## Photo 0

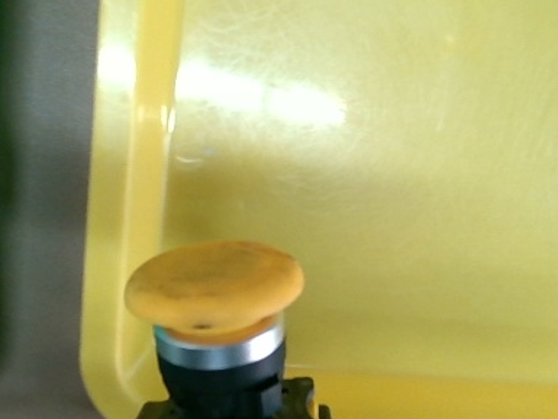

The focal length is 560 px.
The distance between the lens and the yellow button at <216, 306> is 11.8 centimetres.
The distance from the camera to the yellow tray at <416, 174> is 23.7 centimetres.
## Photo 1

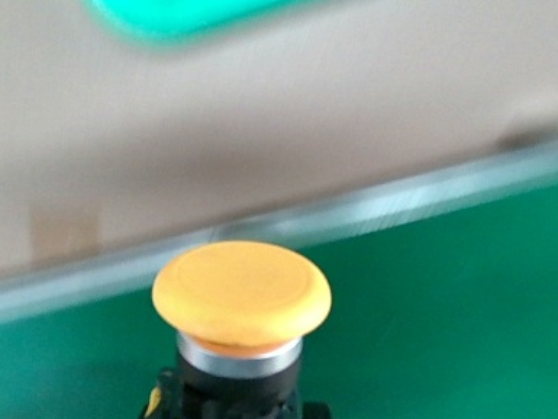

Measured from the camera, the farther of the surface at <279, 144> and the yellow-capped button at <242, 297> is the surface at <279, 144>.
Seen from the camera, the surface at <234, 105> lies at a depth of 22.7 centimetres.
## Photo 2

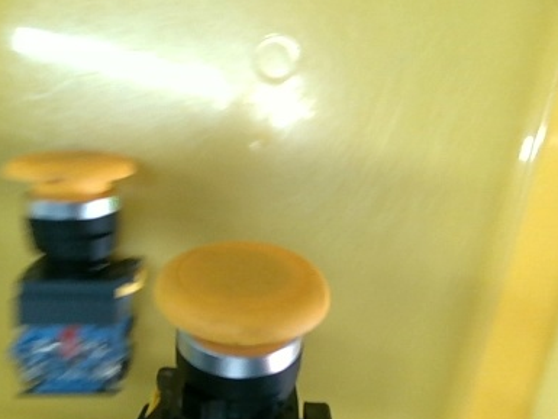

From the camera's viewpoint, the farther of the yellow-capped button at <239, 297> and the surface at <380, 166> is the surface at <380, 166>.
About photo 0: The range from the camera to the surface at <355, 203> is 23.6 centimetres.
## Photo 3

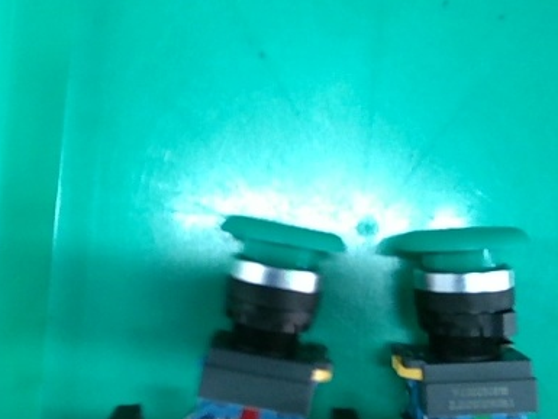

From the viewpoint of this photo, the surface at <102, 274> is 19.1 centimetres away.
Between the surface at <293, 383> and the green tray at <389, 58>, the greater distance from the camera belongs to the green tray at <389, 58>.
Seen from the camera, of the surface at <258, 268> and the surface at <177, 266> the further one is the surface at <177, 266>.
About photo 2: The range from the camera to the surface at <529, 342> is 21.6 centimetres.
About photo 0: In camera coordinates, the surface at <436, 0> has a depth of 22.8 centimetres.
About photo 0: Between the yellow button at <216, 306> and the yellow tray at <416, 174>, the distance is 14.3 centimetres.
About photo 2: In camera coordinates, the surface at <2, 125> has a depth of 19.0 centimetres.
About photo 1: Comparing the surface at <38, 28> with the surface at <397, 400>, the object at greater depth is the surface at <38, 28>.
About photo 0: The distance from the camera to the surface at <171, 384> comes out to 12.9 centimetres.
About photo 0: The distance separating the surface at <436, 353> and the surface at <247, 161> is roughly 12.1 centimetres.
